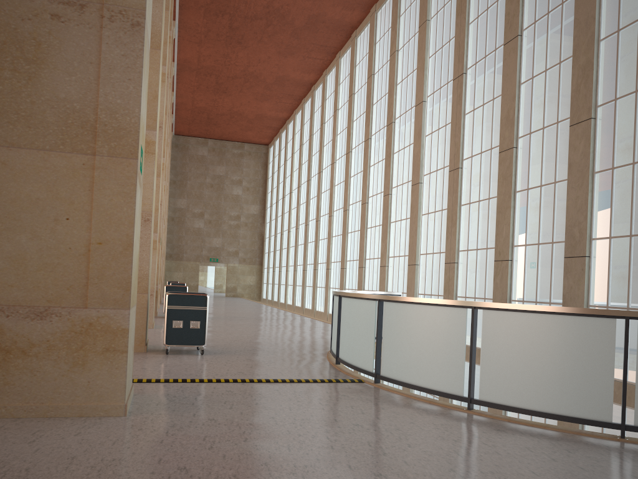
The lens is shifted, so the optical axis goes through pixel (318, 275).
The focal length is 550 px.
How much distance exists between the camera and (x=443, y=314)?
369 inches

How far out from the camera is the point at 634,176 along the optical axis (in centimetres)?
1271

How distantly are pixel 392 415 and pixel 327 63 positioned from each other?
34605 mm

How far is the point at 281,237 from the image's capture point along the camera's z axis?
52.2 metres

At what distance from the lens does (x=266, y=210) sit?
61705 mm

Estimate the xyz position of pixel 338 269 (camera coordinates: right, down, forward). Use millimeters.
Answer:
(1199, -413, 34789)

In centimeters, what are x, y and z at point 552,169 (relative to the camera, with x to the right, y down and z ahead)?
(657, -299, 1551)

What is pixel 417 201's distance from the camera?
931 inches

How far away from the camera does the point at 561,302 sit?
14.9 meters

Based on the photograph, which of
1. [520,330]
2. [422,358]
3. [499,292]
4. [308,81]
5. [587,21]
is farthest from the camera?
[308,81]

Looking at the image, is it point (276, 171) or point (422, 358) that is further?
point (276, 171)

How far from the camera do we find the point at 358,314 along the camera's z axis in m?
11.8

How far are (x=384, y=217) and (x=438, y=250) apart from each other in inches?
229

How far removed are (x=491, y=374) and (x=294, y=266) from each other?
3805cm

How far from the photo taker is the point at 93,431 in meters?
6.71

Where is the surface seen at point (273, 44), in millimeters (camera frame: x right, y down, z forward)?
(-2939, -15020, 35872)

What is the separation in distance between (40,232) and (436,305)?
621 centimetres

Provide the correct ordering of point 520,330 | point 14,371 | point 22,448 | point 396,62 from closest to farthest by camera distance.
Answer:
point 22,448, point 14,371, point 520,330, point 396,62

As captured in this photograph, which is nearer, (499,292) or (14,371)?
(14,371)

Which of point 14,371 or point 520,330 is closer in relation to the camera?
point 14,371

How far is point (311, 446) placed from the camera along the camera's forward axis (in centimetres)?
653

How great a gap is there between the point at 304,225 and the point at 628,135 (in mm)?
32185

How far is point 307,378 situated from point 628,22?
37.1ft
